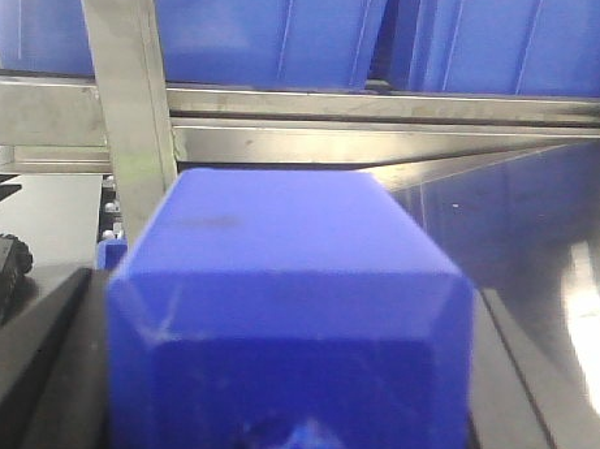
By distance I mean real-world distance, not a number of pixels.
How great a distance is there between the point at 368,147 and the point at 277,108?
0.106 m

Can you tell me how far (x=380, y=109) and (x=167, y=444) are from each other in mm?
663

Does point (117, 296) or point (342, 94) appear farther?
point (342, 94)

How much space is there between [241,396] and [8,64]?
657mm

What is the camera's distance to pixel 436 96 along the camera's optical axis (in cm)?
72.9

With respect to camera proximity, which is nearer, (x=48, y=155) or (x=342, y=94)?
(x=48, y=155)

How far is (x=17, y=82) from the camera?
1.973ft

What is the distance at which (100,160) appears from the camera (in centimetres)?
64.3

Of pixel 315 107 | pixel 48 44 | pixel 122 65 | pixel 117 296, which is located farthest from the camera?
pixel 315 107

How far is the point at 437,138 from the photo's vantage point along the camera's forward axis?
0.711m

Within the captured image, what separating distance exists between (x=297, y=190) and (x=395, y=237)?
0.028m

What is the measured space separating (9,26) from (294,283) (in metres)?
0.646

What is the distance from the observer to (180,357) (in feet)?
0.219

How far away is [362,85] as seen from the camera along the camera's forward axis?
0.783 m

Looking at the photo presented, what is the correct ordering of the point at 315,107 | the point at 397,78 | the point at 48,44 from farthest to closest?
1. the point at 397,78
2. the point at 315,107
3. the point at 48,44

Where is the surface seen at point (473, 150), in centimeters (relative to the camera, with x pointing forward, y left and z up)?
(72.8, -19.3, 8.4)

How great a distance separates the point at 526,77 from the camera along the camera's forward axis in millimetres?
771

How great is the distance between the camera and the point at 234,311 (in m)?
0.070

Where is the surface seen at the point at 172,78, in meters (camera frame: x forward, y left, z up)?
(0.690, 0.139, 0.159)

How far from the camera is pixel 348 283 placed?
72mm

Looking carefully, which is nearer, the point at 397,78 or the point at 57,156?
the point at 57,156

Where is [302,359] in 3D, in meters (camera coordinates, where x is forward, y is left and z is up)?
(0.069, 0.000, -0.014)

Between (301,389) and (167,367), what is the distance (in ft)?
0.047
